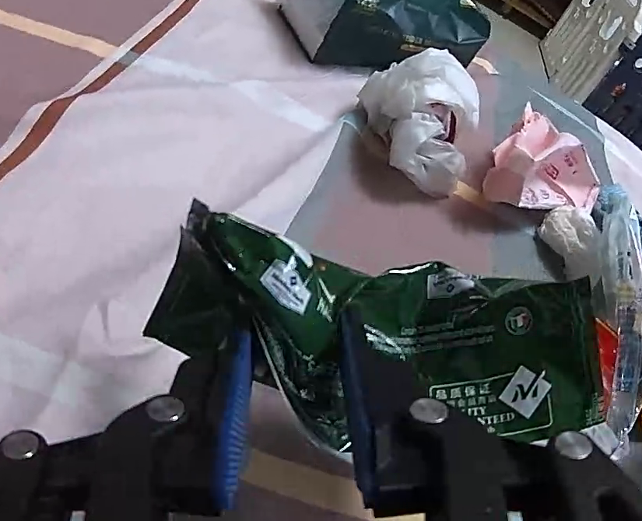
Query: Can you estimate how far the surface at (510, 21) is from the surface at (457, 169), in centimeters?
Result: About 221 centimeters.
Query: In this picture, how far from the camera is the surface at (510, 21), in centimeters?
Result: About 200 centimeters.
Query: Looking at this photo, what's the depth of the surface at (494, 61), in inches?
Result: About 18 inches.
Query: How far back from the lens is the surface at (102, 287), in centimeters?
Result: About 18 centimeters.
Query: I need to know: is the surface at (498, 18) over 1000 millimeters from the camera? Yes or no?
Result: Yes.
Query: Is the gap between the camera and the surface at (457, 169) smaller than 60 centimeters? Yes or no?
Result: Yes.
